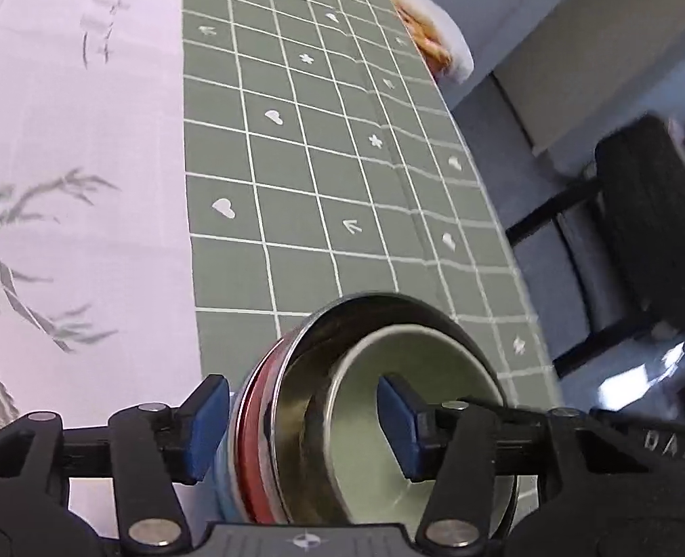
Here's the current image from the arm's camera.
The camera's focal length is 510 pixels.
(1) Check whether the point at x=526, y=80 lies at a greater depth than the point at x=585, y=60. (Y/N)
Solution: Y
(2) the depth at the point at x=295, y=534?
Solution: 0.06 m
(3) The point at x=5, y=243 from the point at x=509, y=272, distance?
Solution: 0.41 m
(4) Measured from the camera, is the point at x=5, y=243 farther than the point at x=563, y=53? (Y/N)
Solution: N
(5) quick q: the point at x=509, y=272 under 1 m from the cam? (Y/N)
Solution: Y
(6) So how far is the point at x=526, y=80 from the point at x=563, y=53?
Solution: 0.30 m
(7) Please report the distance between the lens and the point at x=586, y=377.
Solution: 1.95 m
